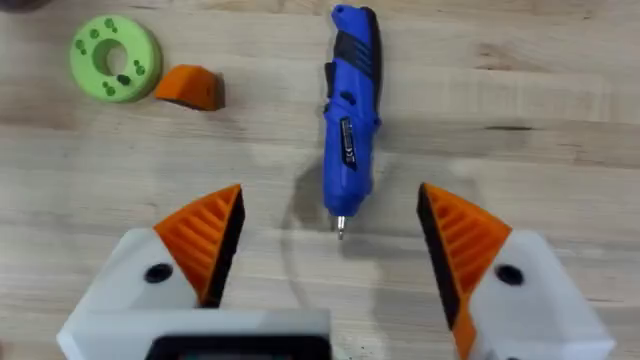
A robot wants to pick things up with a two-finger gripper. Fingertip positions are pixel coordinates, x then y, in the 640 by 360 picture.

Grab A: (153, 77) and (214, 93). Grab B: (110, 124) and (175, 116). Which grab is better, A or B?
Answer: A

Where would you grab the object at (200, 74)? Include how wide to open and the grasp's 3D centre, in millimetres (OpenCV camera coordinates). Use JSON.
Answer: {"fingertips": [[163, 112], [199, 60]], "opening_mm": 58, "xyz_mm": [-130, -80, 333]}

